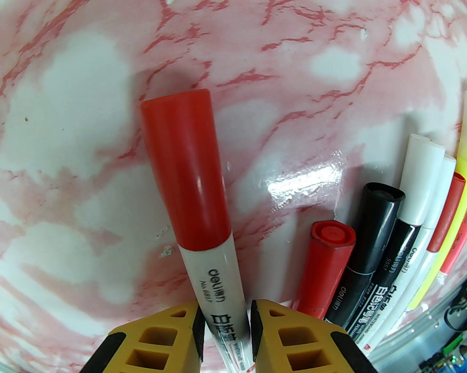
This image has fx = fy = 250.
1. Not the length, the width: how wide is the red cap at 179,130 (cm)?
1.5 cm.
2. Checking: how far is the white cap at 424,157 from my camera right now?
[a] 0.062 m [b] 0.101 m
a
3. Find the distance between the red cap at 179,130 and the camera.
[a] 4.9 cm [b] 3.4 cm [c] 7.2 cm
a
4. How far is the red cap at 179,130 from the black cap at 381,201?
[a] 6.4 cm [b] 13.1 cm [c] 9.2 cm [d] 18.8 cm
a
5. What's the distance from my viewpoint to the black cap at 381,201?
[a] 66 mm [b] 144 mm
a
